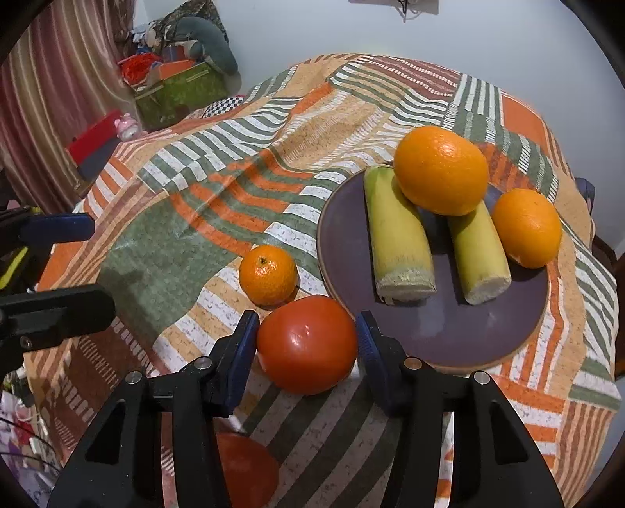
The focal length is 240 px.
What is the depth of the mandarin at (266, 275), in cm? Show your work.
True size ≈ 3.7 cm
Edge pixels: (241, 288), (295, 262)
Size in the image = √((295 − 241)² + (288 − 262)²) = 60 px
Depth = focal length × true size ÷ size in the image = 240 × 3.7 ÷ 60 = 14.8 cm
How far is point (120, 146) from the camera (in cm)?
25.7
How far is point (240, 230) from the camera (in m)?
0.20
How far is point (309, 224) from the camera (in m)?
0.18
